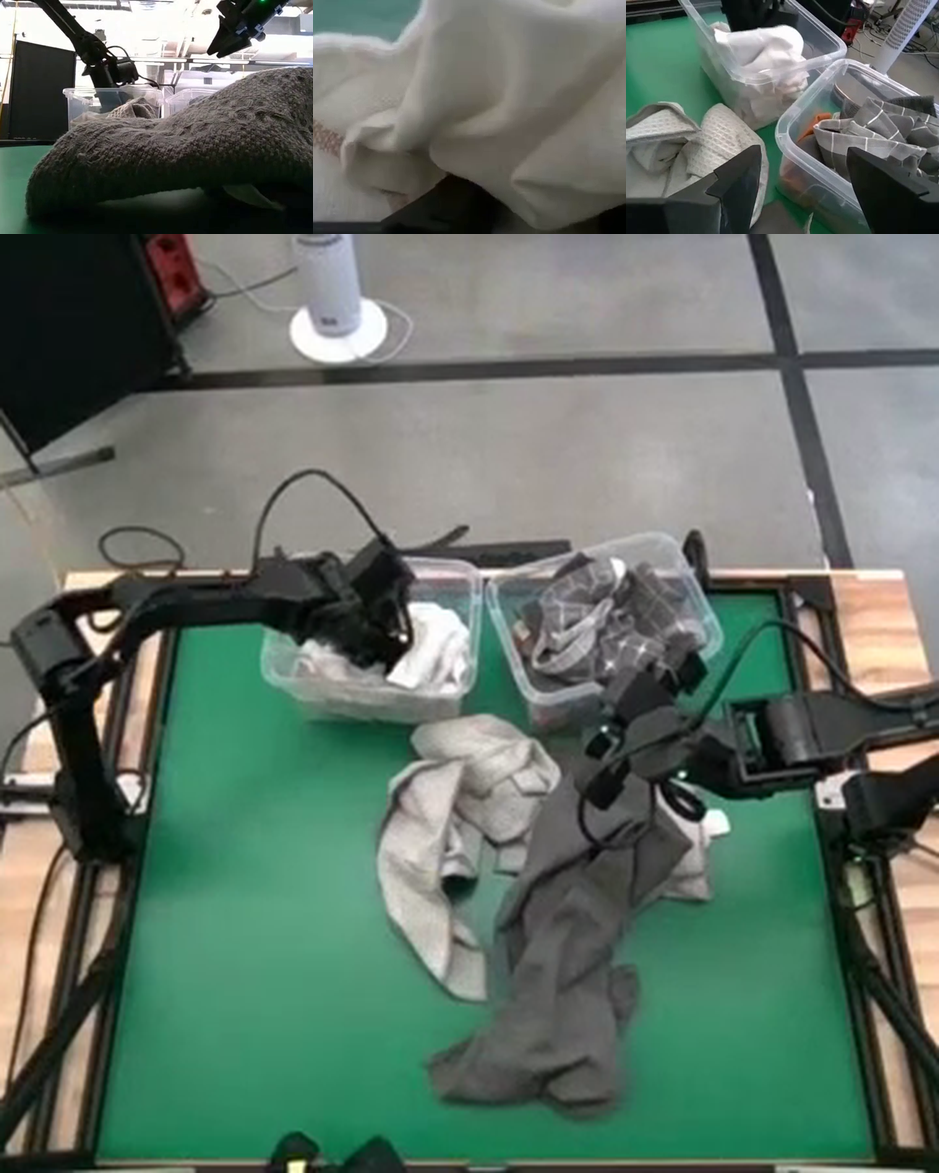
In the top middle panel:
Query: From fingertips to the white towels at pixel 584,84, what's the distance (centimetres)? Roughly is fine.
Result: 6 centimetres
